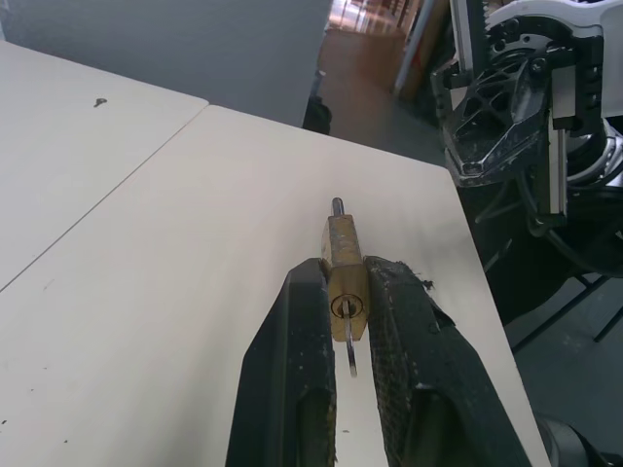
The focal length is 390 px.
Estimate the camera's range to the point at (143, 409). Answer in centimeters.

I'd say 21.3 cm.

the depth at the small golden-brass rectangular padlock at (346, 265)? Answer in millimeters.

I'd estimate 94 mm.

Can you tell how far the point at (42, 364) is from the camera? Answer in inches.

It's about 8.6 in away.

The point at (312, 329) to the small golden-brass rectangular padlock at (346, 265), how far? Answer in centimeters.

Estimated: 2.9 cm.

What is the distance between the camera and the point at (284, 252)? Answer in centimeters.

It's 34.3 cm away.

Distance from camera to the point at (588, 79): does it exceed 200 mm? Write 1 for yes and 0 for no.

0

